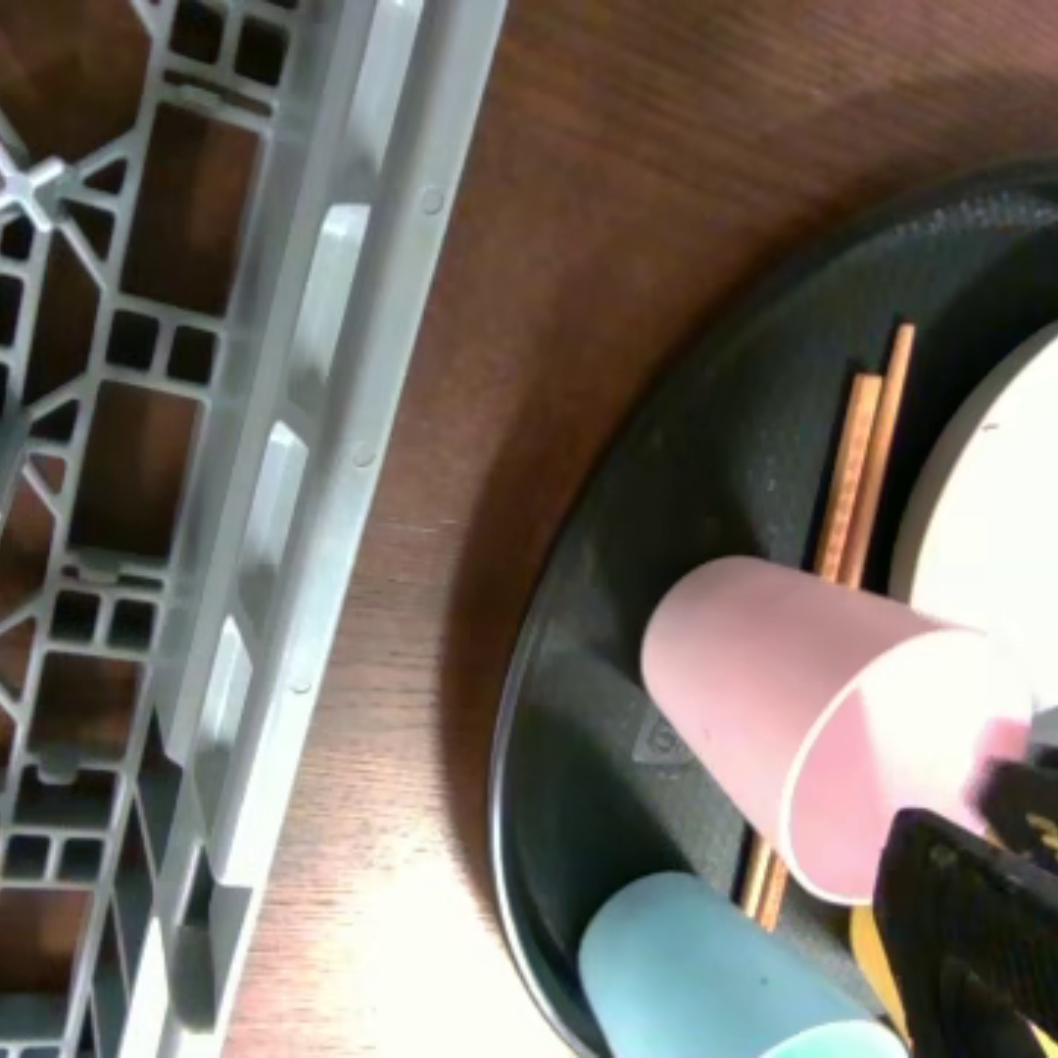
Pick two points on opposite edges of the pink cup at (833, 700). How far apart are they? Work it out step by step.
Actual size ≈ 6.6 cm
Edge pixels: (727, 788), (931, 621)
Size in pixels = sqrt((931 - 727)^2 + (788 - 621)^2) = 264 px
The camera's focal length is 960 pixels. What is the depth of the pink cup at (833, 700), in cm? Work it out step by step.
Distance = focal length * actual size / size in pixels = 960 * 6.6 / 264 = 24.0 cm
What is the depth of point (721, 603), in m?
0.272
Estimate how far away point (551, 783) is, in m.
0.307
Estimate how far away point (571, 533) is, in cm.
27.0
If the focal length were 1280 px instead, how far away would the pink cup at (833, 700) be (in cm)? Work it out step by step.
Distance = focal length * actual size / size in pixels = 1280 * 6.6 / 264 = 32.0 cm
